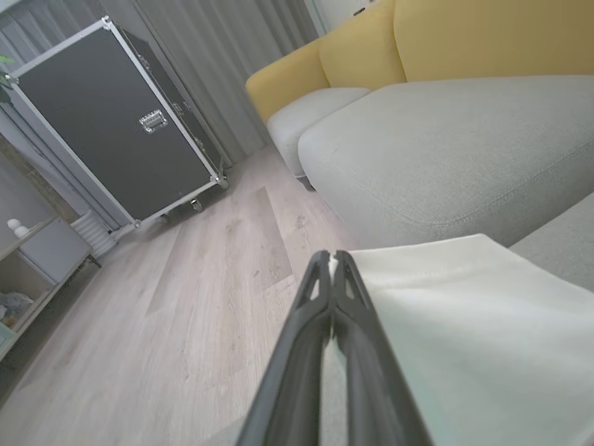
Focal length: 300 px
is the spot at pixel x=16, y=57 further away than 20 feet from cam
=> no
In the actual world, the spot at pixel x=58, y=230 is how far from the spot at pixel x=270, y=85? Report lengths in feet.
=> 6.1 feet
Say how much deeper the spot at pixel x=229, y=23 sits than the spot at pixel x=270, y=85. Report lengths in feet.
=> 1.7 feet
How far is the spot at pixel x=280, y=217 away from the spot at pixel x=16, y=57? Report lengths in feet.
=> 9.8 feet
